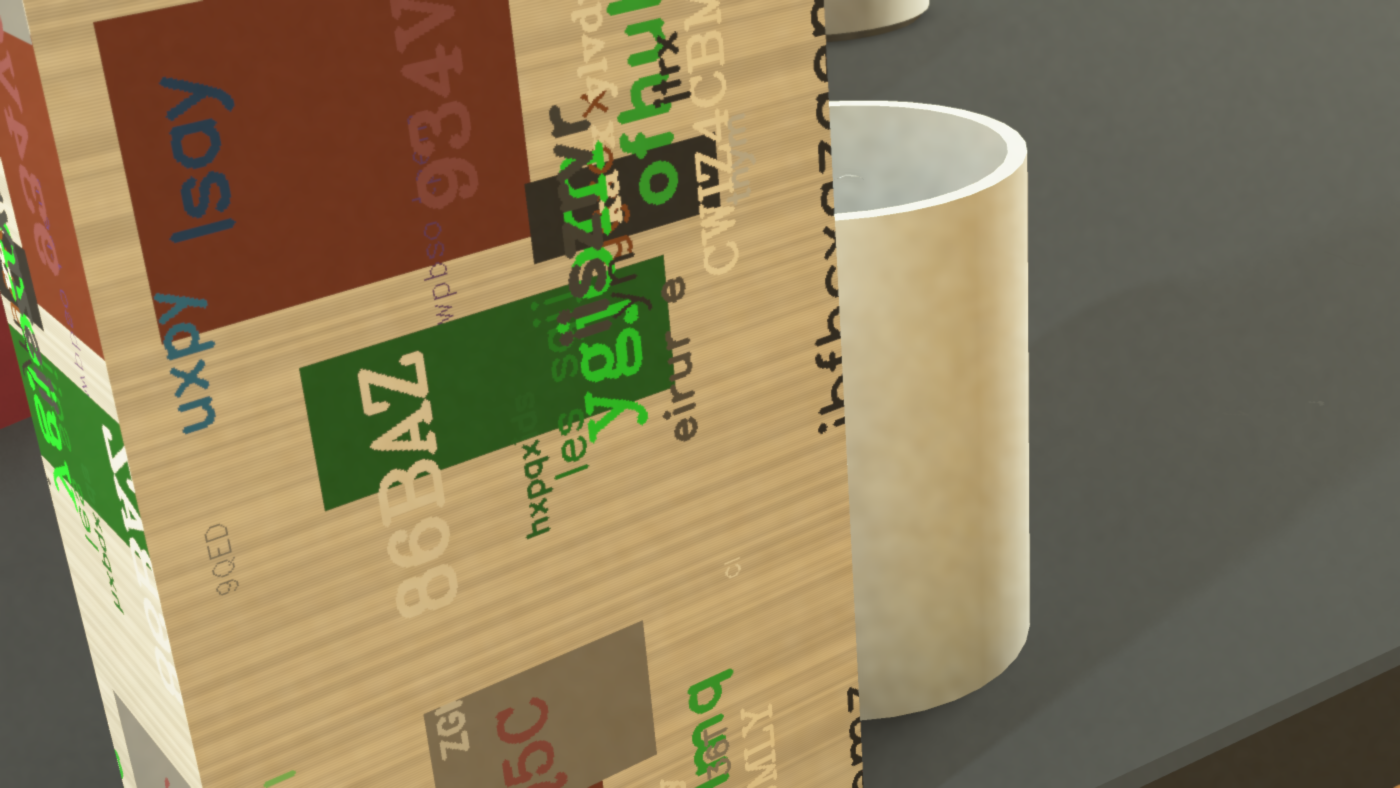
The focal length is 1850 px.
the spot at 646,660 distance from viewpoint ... 9.6 inches
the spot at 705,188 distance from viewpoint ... 8.9 inches
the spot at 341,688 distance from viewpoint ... 8.5 inches
